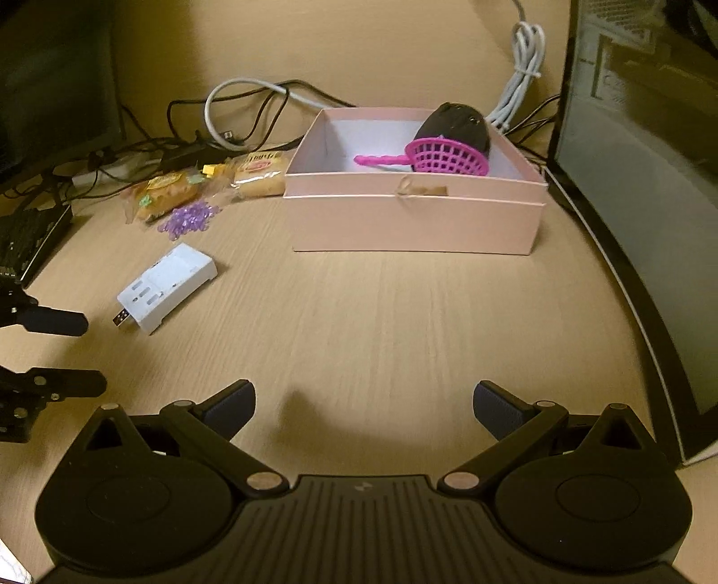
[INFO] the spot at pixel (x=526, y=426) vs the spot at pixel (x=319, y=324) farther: the spot at pixel (x=319, y=324)
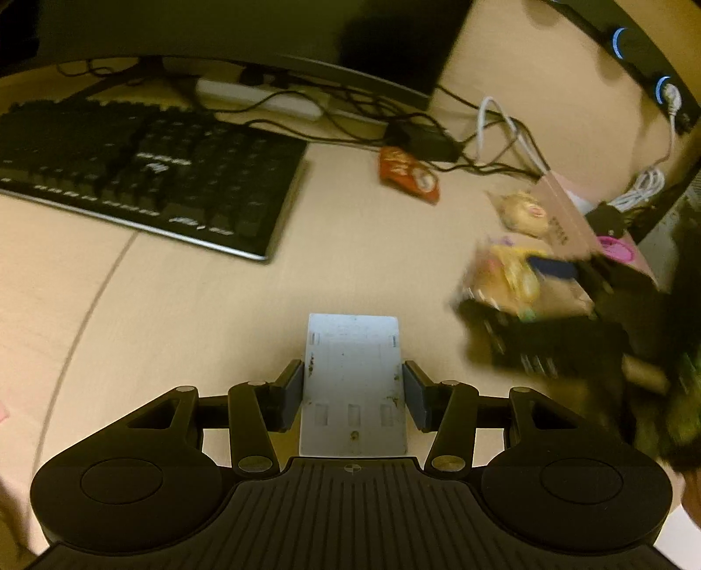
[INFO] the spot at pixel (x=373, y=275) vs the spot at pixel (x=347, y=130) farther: the spot at pixel (x=347, y=130)
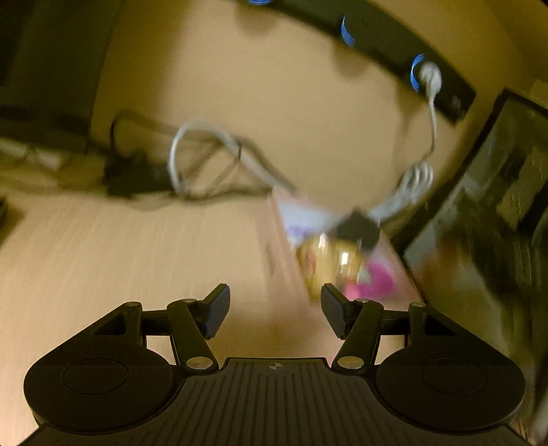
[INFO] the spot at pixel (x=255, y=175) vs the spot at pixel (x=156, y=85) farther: the spot at pixel (x=255, y=175)
